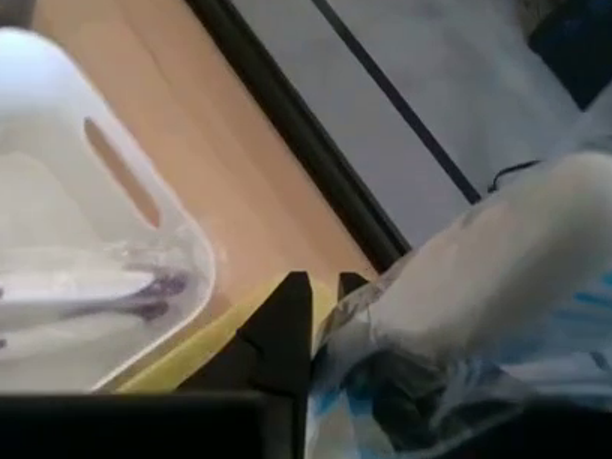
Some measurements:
> I wonder if pixel (x=150, y=111) is further away from the camera than pixel (x=548, y=95).
Nope.
> How far is pixel (x=69, y=350) from where the picture was taken? (Unit: cm)
17 centimetres or so.
> Using depth, how far is pixel (x=365, y=135) from pixel (x=150, y=111)? (Unit: cm)
Estimated: 140 centimetres.
> Would pixel (x=396, y=87) be more than 100 centimetres from the camera in this shot?
Yep.
> Seen from the camera, which is farther off, pixel (x=587, y=0) or pixel (x=365, y=135)?
Pixel (x=587, y=0) is further away.
> What is the depth value of pixel (x=315, y=177)? (Unit: cm)
Its depth is about 33 centimetres.
> Now find how far pixel (x=69, y=350) is from pixel (x=315, y=177). (Unit: cm)
About 20 centimetres, straight-line.
